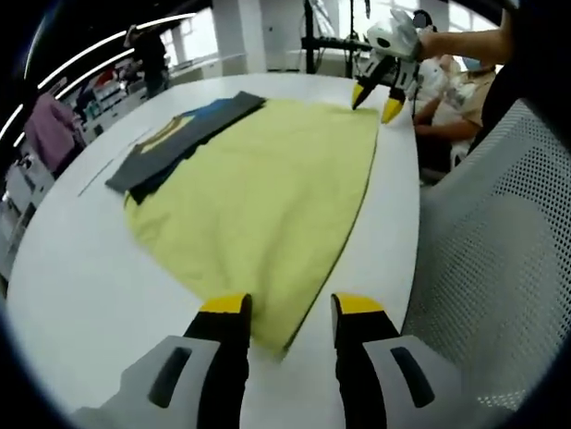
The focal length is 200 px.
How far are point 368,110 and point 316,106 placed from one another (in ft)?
0.328

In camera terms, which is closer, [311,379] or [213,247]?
[311,379]

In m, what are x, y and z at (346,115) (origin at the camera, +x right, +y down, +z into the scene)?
(0.104, -0.172, 0.299)

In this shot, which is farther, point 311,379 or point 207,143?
point 207,143

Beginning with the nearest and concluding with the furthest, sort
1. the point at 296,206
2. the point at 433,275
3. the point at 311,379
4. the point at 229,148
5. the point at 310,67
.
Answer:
the point at 311,379 → the point at 433,275 → the point at 296,206 → the point at 229,148 → the point at 310,67

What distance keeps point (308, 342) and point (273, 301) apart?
1.45 inches

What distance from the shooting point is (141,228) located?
16.5cm

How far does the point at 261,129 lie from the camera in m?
0.280

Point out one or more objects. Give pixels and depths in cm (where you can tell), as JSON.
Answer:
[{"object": "white round table", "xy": [88, 291]}, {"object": "pale yellow garment", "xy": [263, 207], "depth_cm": 17.9}]

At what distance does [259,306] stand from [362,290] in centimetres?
7.4

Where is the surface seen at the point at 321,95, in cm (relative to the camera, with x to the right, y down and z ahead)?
(7.9, -26.9, 38.2)

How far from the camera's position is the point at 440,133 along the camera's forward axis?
2.102ft

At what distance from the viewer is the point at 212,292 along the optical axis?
131 millimetres

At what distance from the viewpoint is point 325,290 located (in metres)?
0.130

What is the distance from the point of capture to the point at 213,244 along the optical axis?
157 mm

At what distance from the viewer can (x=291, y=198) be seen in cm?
18.5

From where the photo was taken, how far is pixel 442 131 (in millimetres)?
630

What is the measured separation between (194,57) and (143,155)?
16.991 feet
